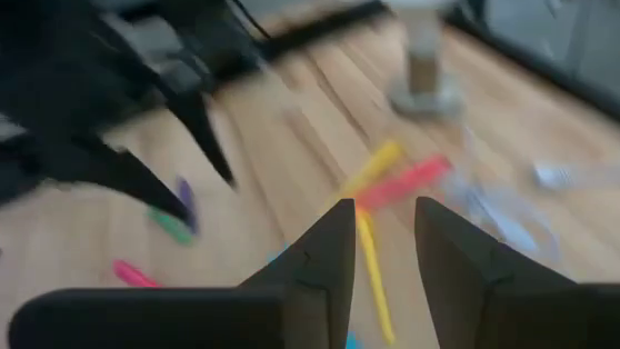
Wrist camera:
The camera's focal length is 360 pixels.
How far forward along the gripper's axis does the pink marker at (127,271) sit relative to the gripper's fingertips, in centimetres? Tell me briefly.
Roughly 20.7cm ahead of the tips.
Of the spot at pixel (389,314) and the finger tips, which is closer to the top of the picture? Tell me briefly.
The finger tips are nearer the top of the picture than the spot at pixel (389,314).
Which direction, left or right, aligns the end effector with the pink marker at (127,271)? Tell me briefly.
Left, that's it.
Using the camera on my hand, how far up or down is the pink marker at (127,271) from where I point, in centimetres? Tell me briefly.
Just 19.2cm down.
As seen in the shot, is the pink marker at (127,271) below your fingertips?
Yes.
